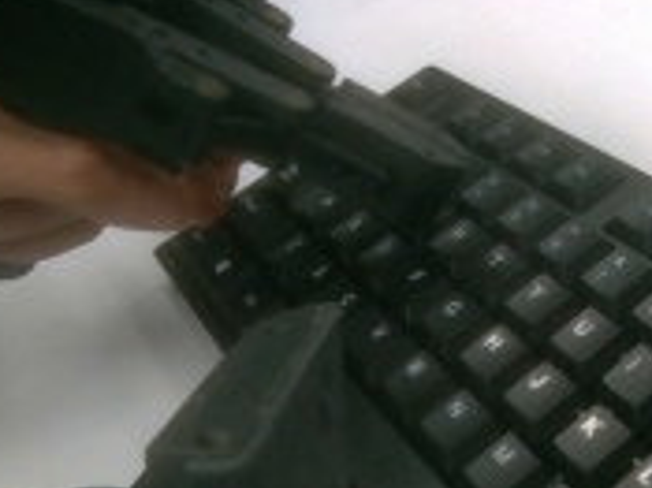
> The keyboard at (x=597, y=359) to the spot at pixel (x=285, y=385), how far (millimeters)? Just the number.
126
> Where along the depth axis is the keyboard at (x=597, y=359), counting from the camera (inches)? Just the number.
7.3
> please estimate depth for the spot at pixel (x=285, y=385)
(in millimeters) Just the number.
80
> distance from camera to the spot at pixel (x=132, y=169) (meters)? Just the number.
0.221
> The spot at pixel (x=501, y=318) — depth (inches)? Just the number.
8.3
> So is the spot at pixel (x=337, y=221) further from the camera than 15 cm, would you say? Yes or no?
Yes
